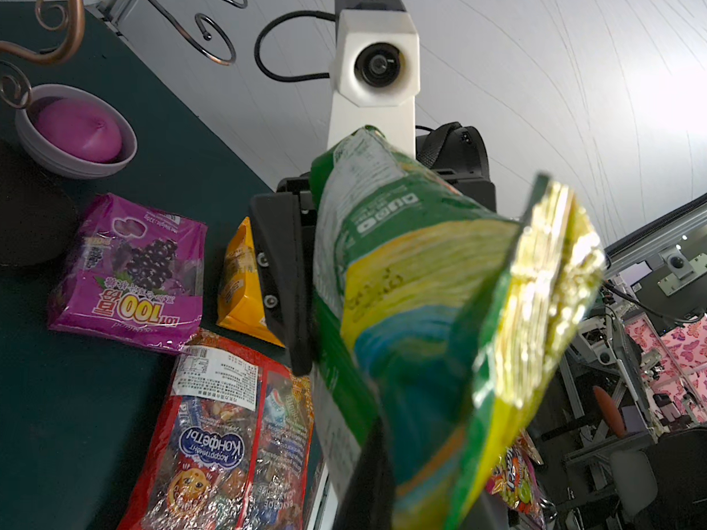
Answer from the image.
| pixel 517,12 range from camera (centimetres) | 60.5 |
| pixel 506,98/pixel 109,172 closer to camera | pixel 109,172 |
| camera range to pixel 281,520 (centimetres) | 47.4 |
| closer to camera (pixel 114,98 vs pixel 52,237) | pixel 52,237 |
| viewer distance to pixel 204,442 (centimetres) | 45.6 |
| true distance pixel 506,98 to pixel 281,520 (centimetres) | 70.7 |
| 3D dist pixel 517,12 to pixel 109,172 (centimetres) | 66.8 |
